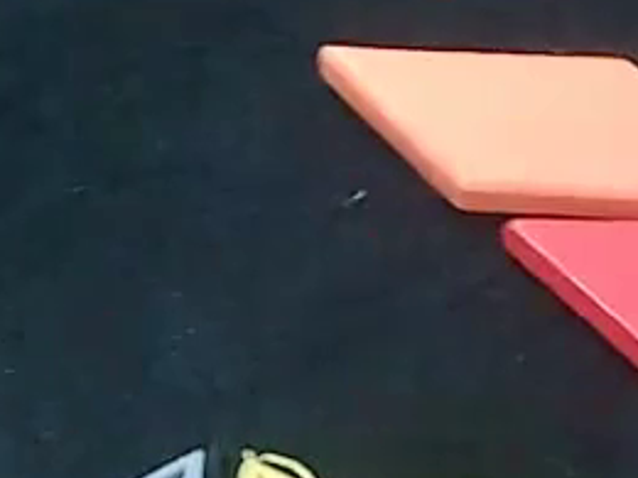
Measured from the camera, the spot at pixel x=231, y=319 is 17.3 cm away.
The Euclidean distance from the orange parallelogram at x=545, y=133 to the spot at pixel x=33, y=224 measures 8.3 cm.
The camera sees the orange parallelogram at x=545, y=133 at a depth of 17.5 cm.
